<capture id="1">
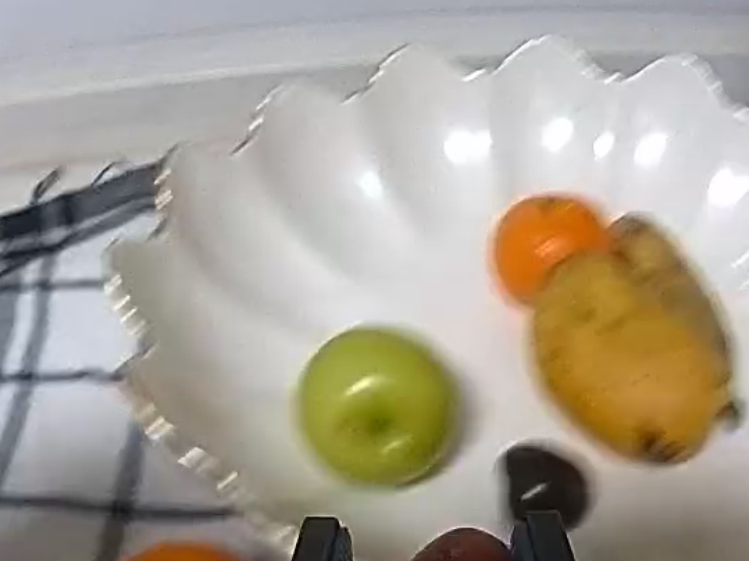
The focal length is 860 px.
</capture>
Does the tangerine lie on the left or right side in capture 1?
right

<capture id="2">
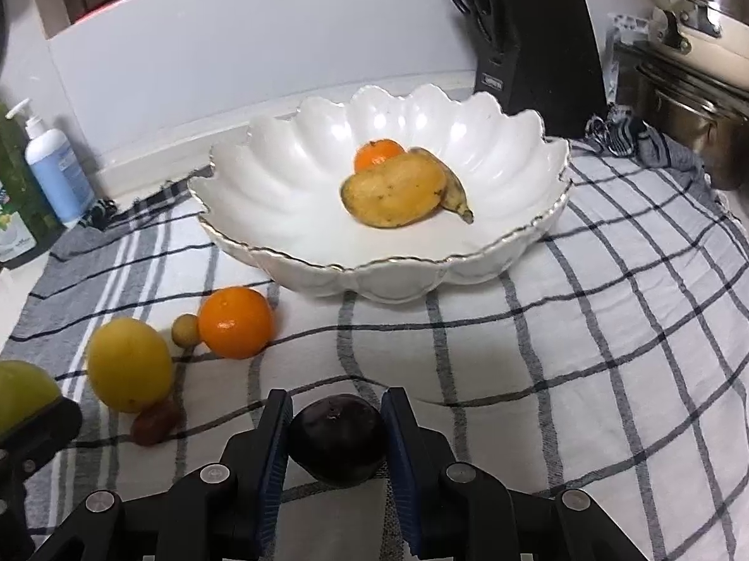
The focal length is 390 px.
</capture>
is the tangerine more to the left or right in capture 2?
left

